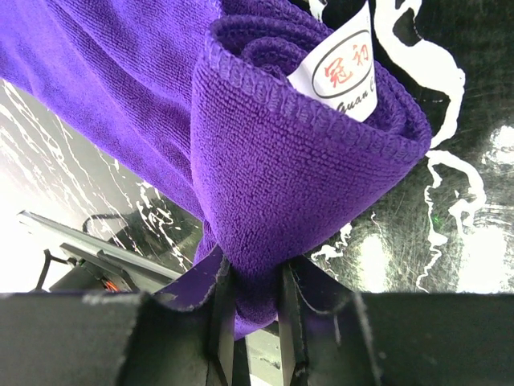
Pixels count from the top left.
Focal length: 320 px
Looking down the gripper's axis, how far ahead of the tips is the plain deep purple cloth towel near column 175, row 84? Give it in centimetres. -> 5.6 cm
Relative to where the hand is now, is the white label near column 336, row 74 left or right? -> right
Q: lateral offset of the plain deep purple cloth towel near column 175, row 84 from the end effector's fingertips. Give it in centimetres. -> 3.9 cm to the left
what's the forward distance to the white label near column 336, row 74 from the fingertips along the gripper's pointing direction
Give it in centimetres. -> 0.7 cm
